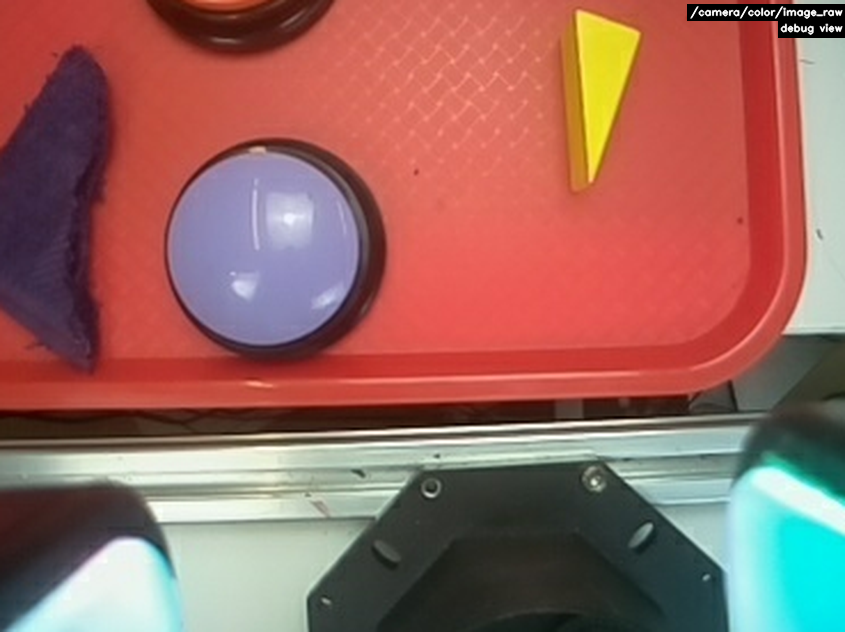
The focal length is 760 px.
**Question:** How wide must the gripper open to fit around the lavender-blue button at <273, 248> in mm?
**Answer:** 81 mm.

